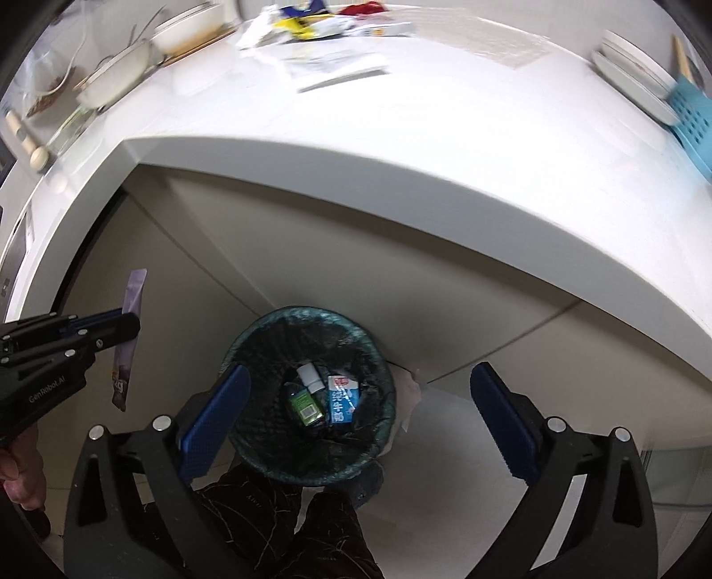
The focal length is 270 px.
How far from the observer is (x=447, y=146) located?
103mm

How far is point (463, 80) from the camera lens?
134 millimetres

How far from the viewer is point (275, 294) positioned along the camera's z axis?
0.527 m

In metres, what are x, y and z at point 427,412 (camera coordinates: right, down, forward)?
(0.201, 0.377, 0.778)

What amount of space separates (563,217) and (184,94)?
31.4cm

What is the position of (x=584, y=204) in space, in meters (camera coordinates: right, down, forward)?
(0.099, -0.038, 0.088)

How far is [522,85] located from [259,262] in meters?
0.380

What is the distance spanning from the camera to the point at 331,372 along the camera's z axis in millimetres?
614

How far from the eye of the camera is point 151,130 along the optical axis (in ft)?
0.488

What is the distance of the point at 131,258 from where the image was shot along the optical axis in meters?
0.251

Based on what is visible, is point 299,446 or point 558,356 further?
point 299,446

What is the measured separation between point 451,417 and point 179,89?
3.181 feet

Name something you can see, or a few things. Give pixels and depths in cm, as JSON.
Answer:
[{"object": "milk carton", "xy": [341, 399], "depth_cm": 55.8}, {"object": "green bottle", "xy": [305, 404], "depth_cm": 55.9}, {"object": "bin", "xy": [382, 401], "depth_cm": 36.4}, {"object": "small white container", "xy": [310, 377], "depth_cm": 58.8}]

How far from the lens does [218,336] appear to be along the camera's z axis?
1.584 feet

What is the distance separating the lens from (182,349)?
15.42 inches

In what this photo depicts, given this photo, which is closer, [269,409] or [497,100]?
[497,100]

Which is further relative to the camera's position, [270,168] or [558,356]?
[558,356]

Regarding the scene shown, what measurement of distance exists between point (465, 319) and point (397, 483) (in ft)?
2.398
